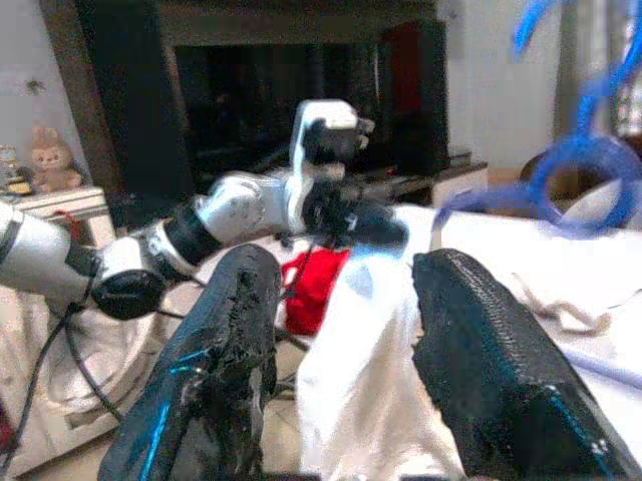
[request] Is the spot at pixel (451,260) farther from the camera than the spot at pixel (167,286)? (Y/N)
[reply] N.
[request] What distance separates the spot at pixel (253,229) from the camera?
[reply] ~39.8 cm.
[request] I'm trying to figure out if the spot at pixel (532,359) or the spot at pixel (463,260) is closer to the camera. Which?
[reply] The spot at pixel (532,359).
